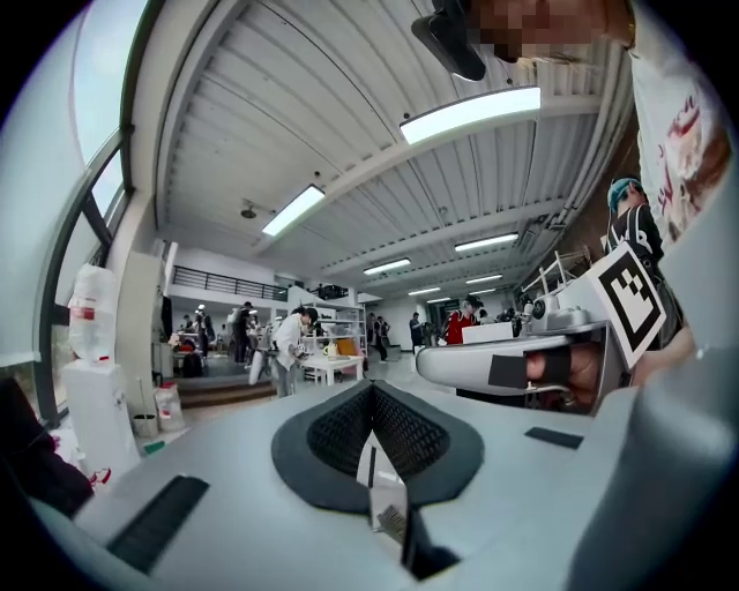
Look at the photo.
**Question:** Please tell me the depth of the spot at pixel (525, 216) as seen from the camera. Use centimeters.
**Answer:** 226.7 centimeters

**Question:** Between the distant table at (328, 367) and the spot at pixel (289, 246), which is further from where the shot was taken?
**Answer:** the spot at pixel (289, 246)

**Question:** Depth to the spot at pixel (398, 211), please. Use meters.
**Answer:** 2.681 meters

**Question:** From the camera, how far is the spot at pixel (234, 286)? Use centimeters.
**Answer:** 733.5 centimeters

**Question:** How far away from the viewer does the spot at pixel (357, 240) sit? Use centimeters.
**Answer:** 352.4 centimeters

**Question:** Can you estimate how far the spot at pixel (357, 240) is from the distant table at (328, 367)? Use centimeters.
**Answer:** 259.6 centimeters

